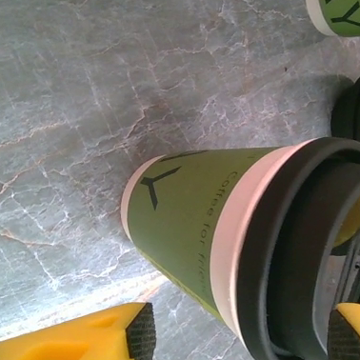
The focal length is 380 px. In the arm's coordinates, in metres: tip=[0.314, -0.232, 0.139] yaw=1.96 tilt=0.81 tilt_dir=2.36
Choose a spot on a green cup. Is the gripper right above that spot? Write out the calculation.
Green cup: at (193, 228)
Going straight down, the gripper lands at: (64, 223)
Error right in the picture ≈ 0.018 m
Error up in the picture ≈ 0.010 m
Picture right, in the arm's axes = (cos(yaw), sin(yaw)) = (cos(1.96), sin(1.96)) = (-0.379, 0.925)
Picture up, in the arm's axes = (-sin(yaw), cos(yaw)) = (-0.925, -0.379)
Move = error right × picture right + error up × picture up = 0.018 × (-0.379, 0.925) + 0.010 × (-0.925, -0.379) = (-0.016, 0.013) m
New position = tip + move = (0.314, -0.232) + (-0.016, 0.013) = (0.298, -0.219) m
Length of the move = √((-0.016)² + 0.013²) = 0.021 m
Lined up (within 0.02 m)? 0.021 ≥ 0.02, so no
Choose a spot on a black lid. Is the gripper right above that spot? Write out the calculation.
Black lid: at (317, 247)
Going straight down, the gripper lands at: (64, 223)
Error right in the picture ≈ 0.029 m
Error up in the picture ≈ 0.012 m (as if seen from straight overhead; perspective puts the point's pixel below the landing spot)
Picture right, in the arm's axes = (cos(yaw), sin(yaw)) = (cos(1.96), sin(1.96)) = (-0.379, 0.925)
Picture up, in the arm's axes = (-sin(yaw), cos(yaw)) = (-0.925, -0.379)
Move = error right × picture right + error up × picture up = 0.029 × (-0.379, 0.925) + 0.012 × (-0.925, -0.379) = (-0.022, 0.022) m
New position = tip + move = (0.314, -0.232) + (-0.022, 0.022) = (0.292, -0.210) m
Length of the move = √((-0.022)² + 0.022²) = 0.031 m
Lined up (within 0.02 m)? 0.031 ≥ 0.02, so no
